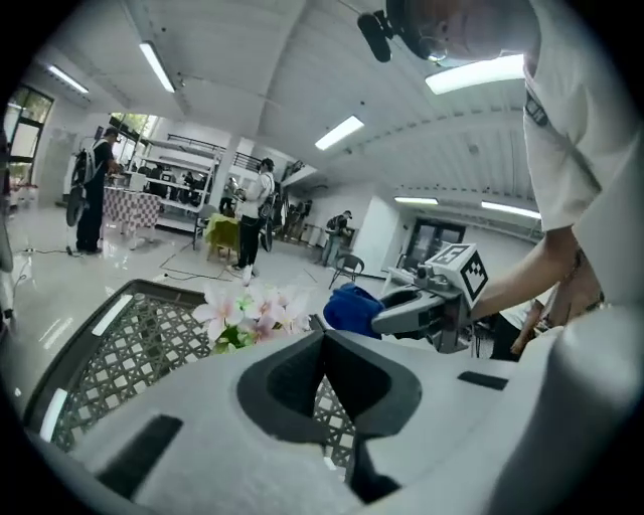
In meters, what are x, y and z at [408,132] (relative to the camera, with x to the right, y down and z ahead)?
(1.261, -1.839, 1.702)

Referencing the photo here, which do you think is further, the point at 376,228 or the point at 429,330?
the point at 376,228

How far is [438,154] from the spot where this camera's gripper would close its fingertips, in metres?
3.238

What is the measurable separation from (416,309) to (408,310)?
1.1cm

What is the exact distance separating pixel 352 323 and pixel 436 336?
127mm

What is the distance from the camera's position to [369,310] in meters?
0.192

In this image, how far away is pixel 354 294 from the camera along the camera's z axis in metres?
0.200

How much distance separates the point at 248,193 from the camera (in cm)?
180.4

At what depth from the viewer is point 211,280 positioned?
1.554 metres

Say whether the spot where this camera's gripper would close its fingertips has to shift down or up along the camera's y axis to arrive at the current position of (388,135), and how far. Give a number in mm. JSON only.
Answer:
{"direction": "up", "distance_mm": 2070}

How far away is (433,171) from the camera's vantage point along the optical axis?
8.096 ft

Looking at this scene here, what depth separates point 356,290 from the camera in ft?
0.686

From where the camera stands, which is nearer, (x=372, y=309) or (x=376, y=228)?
(x=372, y=309)

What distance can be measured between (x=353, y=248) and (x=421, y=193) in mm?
2353

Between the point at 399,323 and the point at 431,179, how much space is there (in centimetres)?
395.3

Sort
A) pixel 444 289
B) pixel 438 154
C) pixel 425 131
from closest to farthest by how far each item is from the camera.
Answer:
pixel 444 289
pixel 425 131
pixel 438 154

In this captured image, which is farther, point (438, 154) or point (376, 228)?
point (376, 228)

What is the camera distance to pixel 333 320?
0.205 m

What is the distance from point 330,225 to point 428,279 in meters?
3.720

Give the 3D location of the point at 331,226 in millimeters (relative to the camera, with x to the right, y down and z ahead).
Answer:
(227, -754, 3833)

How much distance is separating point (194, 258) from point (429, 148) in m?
4.099

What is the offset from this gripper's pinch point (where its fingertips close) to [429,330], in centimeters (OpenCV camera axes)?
(14.8, 5.6, 7.4)

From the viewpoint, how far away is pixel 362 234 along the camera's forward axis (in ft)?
13.462

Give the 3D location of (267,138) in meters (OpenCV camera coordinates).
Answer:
(-1.382, -2.947, 3.110)

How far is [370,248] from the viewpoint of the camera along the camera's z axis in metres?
4.384

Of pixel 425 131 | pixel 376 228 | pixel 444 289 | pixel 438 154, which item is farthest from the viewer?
pixel 376 228
